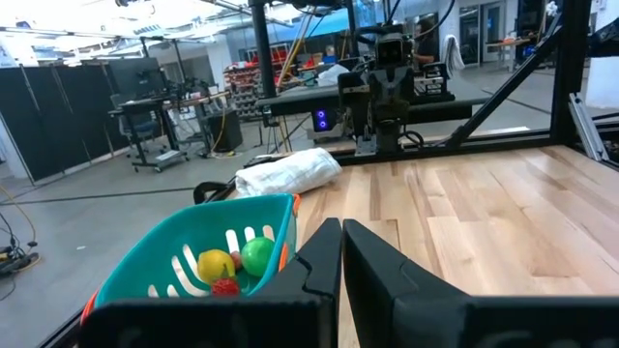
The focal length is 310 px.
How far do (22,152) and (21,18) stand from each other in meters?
1.817

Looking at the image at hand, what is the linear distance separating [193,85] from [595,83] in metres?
4.530

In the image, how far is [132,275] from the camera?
0.305m

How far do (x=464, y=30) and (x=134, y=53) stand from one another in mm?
4639

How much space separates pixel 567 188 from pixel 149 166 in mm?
3945

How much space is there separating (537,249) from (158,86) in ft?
14.833

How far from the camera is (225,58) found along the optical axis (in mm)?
4680

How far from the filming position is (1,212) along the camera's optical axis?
2946mm

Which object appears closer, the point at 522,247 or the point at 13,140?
the point at 522,247

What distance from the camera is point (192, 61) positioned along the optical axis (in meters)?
4.655

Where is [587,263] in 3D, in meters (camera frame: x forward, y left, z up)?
(0.317, -0.282, -0.088)

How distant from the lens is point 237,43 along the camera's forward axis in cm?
458.8

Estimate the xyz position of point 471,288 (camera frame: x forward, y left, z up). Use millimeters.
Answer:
(313, -160, -112)

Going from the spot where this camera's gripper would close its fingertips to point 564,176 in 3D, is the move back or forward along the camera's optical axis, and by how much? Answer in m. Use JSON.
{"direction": "forward", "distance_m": 0.371}

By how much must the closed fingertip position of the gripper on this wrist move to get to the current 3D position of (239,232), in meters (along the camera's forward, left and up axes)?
(0.318, 0.110, -0.056)

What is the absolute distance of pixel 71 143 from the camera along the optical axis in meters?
3.875

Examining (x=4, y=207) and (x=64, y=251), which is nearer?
(x=64, y=251)

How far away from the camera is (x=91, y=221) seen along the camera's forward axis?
2566mm

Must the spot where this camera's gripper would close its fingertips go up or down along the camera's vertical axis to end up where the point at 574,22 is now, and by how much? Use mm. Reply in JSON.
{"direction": "up", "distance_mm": 305}

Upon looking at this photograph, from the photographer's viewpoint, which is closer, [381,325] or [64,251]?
[381,325]

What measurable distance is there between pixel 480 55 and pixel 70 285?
4.830 m

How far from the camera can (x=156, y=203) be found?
2.672 m

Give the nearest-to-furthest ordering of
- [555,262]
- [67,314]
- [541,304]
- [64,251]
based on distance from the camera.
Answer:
[541,304]
[555,262]
[67,314]
[64,251]

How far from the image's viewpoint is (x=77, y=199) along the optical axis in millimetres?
3076

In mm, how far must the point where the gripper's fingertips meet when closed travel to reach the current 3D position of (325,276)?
45

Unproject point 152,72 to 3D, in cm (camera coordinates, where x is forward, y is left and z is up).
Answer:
(398.8, 205.1, 135.0)

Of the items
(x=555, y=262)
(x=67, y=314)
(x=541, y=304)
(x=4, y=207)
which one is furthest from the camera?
(x=4, y=207)
